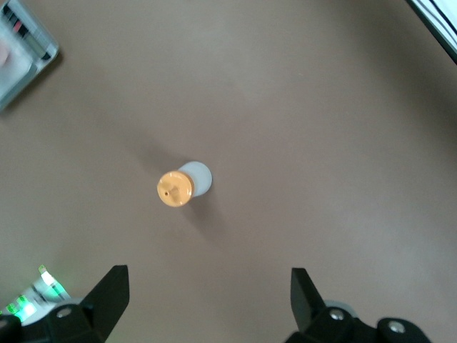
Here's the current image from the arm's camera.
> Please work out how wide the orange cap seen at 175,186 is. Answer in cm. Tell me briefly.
The orange cap seen at 175,186 is approximately 5.3 centimeters in width.
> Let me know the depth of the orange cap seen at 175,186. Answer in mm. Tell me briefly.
The distance between the lens and the orange cap seen at 175,186 is 404 millimeters.
